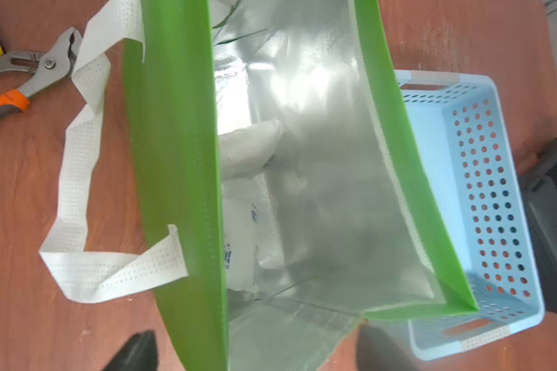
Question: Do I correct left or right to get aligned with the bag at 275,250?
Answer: Right.

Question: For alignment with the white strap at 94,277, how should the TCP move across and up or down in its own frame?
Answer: 0.086 meters to the left / 0.044 meters down.

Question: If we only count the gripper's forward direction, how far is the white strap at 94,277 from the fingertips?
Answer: 0.065 meters.

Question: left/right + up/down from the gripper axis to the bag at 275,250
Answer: 0.018 meters to the right / 0.179 meters down.

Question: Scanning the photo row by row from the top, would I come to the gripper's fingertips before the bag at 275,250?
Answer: No.

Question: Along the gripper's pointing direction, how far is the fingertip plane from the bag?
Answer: 0.234 meters.

